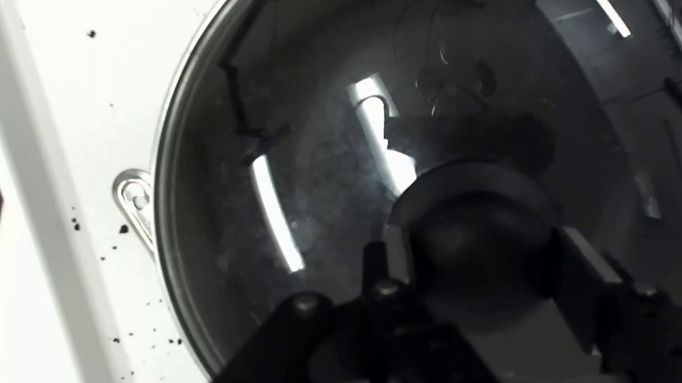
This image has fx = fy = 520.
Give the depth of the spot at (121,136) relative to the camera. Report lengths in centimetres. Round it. approximately 33 cm
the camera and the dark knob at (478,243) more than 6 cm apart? yes
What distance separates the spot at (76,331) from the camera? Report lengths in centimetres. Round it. approximately 35 cm
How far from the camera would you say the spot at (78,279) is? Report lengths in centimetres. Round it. approximately 35 cm
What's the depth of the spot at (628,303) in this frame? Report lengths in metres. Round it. approximately 0.12 m
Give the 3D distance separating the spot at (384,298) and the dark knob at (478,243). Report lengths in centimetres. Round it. approximately 4 cm
